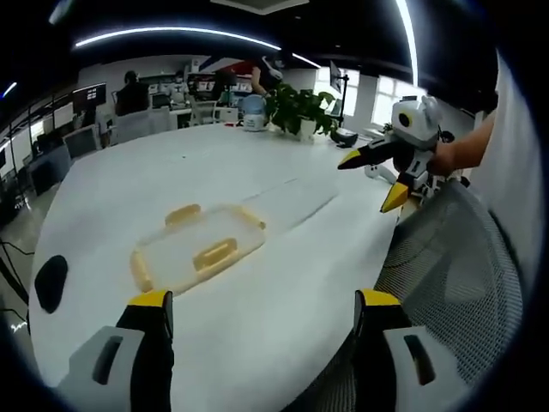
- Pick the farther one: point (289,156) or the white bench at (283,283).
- Point (289,156)
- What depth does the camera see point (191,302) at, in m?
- 0.167 metres
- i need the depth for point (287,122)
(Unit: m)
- 0.805 metres
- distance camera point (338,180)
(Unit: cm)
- 49.0 centimetres
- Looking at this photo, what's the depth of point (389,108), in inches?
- 160.6 inches
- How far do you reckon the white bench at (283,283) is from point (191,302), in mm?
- 110 millimetres
